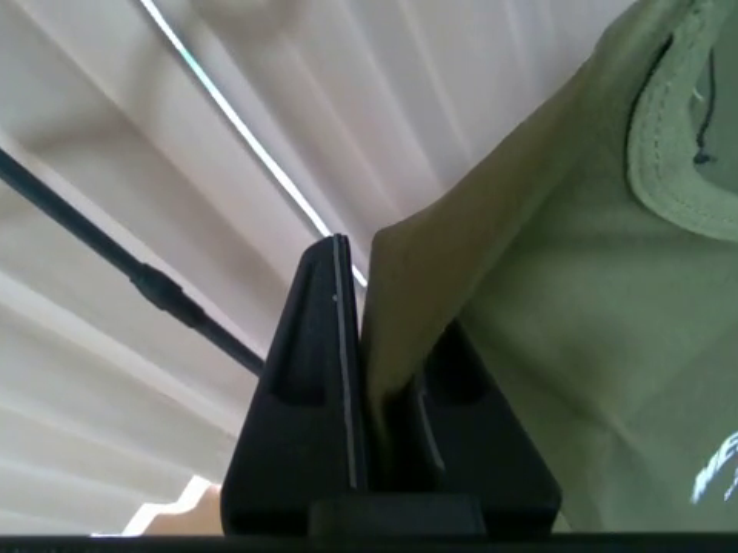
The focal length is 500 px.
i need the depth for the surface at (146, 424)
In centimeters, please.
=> 100.9 centimeters
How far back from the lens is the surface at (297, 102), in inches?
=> 26.1 inches
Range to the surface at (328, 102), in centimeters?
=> 68.6 centimeters
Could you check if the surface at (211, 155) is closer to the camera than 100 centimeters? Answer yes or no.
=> Yes
